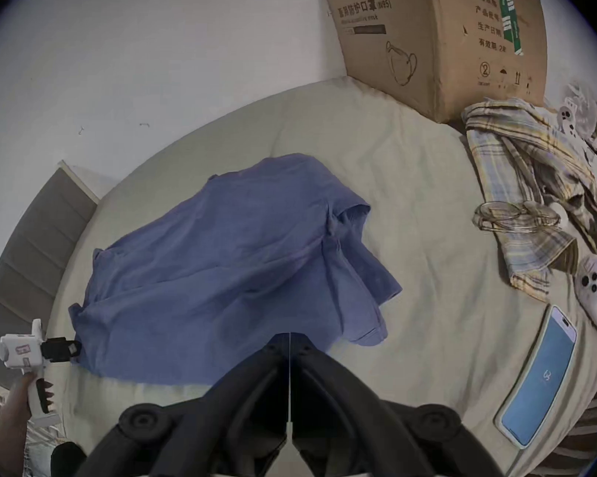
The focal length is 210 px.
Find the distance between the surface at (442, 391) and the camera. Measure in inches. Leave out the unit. 4.9
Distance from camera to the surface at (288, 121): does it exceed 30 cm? Yes
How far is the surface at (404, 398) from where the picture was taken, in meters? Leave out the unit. 0.132
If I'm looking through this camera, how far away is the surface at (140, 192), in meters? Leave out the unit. 0.575
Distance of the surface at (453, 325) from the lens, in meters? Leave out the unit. 0.155
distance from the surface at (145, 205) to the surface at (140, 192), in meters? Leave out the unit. 0.159
